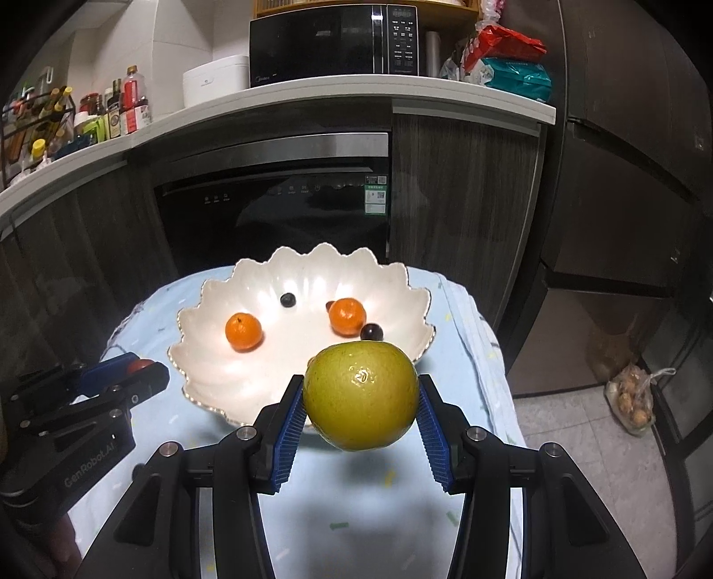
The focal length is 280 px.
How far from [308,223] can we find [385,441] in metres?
0.55

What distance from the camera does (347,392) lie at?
0.288 feet

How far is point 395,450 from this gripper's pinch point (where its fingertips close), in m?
0.13

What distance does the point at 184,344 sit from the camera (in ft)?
0.82

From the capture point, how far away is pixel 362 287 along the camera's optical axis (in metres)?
0.37

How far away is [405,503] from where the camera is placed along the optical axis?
0.584 feet

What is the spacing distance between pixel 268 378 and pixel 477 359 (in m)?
0.23

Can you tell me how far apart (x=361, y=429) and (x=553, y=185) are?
1.958 feet

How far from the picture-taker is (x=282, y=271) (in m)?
0.38

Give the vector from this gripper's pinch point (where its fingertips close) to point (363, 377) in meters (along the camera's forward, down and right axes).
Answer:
(-0.040, -0.013, 0.000)

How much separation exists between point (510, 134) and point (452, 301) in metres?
0.38

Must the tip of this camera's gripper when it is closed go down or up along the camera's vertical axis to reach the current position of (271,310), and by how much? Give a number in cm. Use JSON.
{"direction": "up", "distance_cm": 3.0}

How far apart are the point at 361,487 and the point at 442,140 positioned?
0.55 metres

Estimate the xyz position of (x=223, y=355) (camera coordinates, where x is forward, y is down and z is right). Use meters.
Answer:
(0.297, 0.059, -0.163)

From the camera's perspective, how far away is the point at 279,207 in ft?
1.81

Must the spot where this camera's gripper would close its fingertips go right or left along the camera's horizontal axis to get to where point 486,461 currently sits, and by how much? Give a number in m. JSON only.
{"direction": "right", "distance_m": 0.032}

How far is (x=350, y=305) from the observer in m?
0.32

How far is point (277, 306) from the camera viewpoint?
37.3cm

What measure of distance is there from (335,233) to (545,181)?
1.579 feet

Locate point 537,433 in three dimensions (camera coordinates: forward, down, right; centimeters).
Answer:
(65.7, 39.2, 54.4)

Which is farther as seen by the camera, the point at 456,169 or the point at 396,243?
the point at 396,243

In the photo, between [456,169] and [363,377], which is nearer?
[363,377]

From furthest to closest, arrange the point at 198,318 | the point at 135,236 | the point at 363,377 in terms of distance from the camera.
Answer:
the point at 135,236
the point at 198,318
the point at 363,377

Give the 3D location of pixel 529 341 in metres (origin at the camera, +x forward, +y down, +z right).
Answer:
(0.589, 0.089, 0.417)

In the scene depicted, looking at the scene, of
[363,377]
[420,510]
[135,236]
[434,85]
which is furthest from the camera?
[135,236]

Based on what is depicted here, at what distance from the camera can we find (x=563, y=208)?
41.4 cm

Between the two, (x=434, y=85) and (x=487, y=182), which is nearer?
(x=434, y=85)
